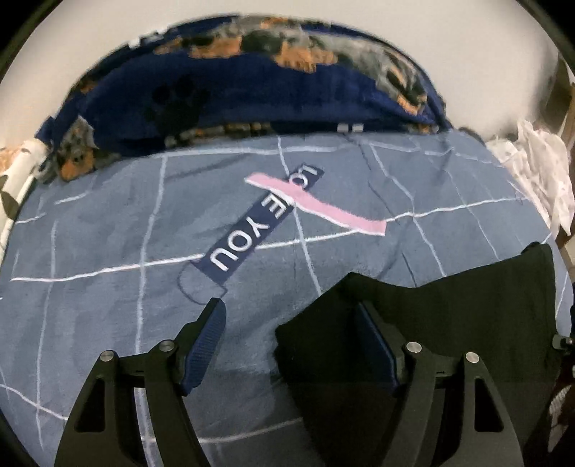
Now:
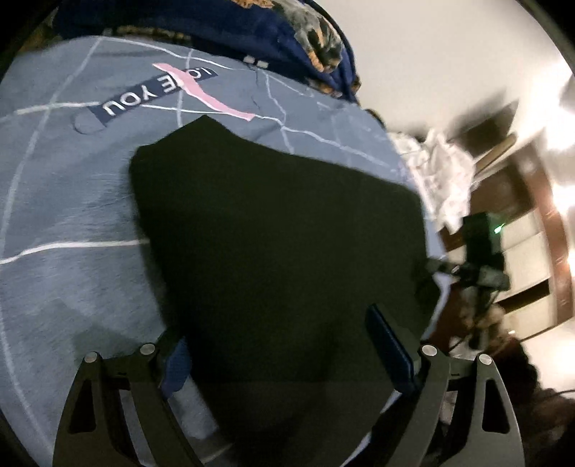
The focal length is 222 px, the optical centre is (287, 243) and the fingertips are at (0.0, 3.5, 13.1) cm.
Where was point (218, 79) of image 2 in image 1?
[327, 177]
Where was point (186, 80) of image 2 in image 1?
[295, 194]
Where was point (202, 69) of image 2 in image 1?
[305, 168]
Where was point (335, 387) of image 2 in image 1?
out of view
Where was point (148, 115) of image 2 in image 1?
[271, 261]
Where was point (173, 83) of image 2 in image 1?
[281, 202]
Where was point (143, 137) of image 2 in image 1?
[278, 298]
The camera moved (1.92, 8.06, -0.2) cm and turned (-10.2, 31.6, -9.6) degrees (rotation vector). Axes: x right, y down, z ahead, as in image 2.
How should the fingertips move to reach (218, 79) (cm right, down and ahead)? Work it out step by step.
Same point in image 1: (327, 177)
Lens distortion: too large to triangulate
Depth ≈ 19.7 cm
Right of the camera ≈ -8.1 cm
Down from the camera ≈ -19.1 cm
Offset = (right, down, depth) - fingertips = (-8.1, -19.1, 19.7) - (0.0, 3.5, 13.1) = (-8.1, -22.6, 6.6) cm
Between the fingers? no
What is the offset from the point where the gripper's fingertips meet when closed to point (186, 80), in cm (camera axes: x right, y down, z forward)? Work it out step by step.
Same point in image 1: (295, 194)
Lens distortion: too large to triangulate
Depth ≈ 16.4 cm
Right of the camera ≈ -10.4 cm
Down from the camera ≈ -16.7 cm
Offset = (right, down, depth) - fingertips = (-10.4, -16.7, 16.4) - (0.0, 3.5, 13.1) = (-10.4, -20.2, 3.3) cm
Between the fingers? no
